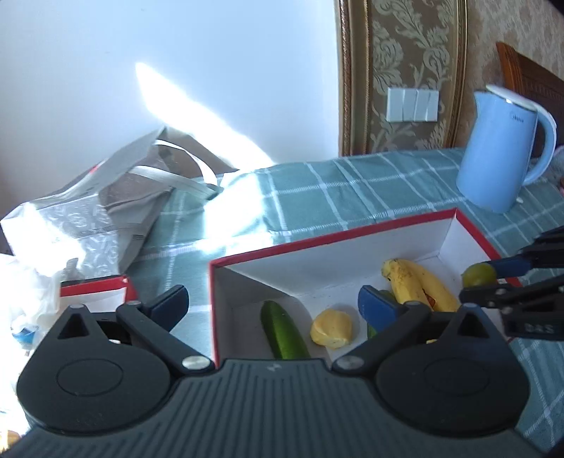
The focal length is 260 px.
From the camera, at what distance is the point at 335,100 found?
0.56 metres

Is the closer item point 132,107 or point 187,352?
point 187,352

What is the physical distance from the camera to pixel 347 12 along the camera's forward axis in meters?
0.40

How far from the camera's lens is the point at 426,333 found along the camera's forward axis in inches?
3.04

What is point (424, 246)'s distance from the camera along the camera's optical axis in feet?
1.02

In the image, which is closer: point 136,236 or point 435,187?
point 136,236

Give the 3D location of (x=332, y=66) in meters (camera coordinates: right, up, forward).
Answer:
(0.135, 0.360, 0.513)

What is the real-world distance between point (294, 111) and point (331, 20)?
0.842 feet

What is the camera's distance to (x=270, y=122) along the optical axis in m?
0.64

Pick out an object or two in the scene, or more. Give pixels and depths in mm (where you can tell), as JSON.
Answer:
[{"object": "teal checked cloth", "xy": [352, 190], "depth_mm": 468}, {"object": "pale blue electric kettle", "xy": [497, 151]}]

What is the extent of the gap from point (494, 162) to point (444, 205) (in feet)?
0.45

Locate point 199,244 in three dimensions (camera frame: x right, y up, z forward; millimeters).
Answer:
(-114, -33, 395)

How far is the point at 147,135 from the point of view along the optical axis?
1.800ft

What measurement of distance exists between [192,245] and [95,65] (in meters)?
0.52

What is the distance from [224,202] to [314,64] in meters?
0.40

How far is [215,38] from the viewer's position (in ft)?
1.57

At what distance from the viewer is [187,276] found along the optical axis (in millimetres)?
353

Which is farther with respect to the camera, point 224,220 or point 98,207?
point 224,220
